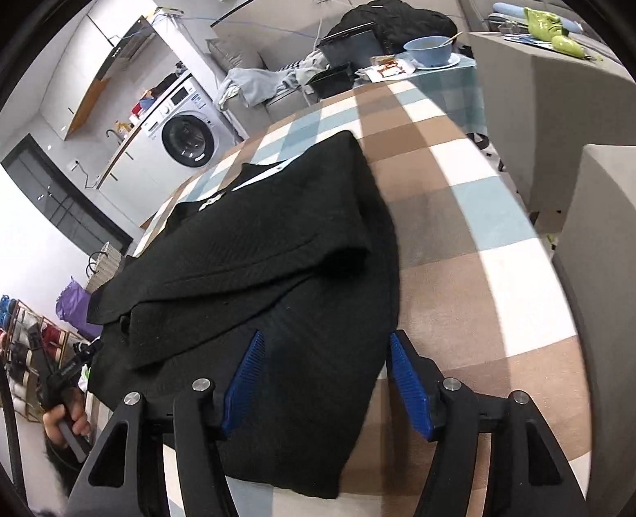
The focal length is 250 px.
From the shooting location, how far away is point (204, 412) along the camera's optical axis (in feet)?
0.20

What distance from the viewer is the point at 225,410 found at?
6.5 cm

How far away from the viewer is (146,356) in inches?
7.32

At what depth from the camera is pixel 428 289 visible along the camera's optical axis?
0.452ft

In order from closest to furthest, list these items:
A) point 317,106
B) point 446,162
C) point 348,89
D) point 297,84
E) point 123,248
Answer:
point 446,162 → point 317,106 → point 348,89 → point 297,84 → point 123,248

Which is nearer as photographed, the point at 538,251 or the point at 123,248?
the point at 538,251

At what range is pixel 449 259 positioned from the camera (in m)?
0.14

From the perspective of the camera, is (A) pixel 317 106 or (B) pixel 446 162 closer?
(B) pixel 446 162

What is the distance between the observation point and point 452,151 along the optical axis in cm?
20.2

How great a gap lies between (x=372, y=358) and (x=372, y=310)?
2.8 cm

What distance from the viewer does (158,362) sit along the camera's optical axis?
0.18 metres

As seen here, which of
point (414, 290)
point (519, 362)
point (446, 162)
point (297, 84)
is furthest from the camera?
point (297, 84)

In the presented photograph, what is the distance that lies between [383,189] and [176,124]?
2.24 m

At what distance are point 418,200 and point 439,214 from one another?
0.95 inches

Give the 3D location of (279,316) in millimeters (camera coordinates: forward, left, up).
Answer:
(154, 24, -36)

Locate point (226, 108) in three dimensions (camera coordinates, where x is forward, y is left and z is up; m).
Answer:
(1.410, 0.623, 1.027)

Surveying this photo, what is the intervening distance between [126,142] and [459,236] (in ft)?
9.81

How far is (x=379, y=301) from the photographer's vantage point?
14.1 centimetres

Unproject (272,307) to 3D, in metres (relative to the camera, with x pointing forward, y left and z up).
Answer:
(0.165, 0.030, -0.033)

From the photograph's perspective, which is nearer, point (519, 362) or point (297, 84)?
point (519, 362)

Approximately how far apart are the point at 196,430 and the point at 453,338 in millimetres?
123

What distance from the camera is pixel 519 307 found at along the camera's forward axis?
0.339ft

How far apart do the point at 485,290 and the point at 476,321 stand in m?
0.02
